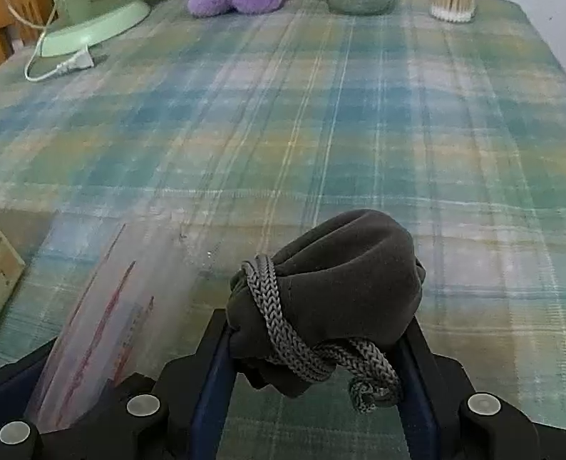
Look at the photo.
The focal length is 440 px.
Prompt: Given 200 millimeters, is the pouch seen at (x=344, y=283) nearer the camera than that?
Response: yes

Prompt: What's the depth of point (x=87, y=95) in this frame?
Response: 379 millimeters

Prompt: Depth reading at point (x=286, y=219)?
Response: 235 millimeters

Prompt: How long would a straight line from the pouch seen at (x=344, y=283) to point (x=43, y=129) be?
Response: 350 millimeters

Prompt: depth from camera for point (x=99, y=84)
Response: 392 millimeters

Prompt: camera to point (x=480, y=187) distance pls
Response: 234 millimeters

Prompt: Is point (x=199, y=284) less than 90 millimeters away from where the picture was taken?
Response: no

